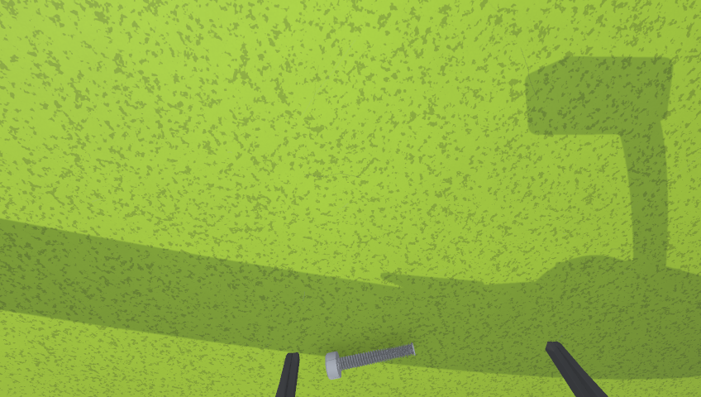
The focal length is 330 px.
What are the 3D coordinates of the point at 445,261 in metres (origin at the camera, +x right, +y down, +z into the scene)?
(0.052, 0.035, 0.179)

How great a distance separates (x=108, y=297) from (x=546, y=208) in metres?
0.236

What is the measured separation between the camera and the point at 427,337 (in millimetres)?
209

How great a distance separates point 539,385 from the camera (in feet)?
0.803

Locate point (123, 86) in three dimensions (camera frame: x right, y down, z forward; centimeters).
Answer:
(-8.7, -4.3, 12.5)

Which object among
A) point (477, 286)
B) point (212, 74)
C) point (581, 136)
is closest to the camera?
point (212, 74)

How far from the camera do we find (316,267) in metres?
0.175

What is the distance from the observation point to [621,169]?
6.20 inches

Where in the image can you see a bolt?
[363, 359]

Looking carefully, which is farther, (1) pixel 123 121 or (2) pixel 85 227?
(2) pixel 85 227

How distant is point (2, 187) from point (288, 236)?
0.124m

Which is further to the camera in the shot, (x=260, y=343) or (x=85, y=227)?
(x=260, y=343)

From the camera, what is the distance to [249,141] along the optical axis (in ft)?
0.455

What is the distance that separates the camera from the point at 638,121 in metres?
0.146

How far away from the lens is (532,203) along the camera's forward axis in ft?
0.538

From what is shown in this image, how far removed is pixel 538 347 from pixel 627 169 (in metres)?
0.133

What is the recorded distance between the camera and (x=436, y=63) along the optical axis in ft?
0.420

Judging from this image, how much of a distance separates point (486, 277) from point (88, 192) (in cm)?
20.5
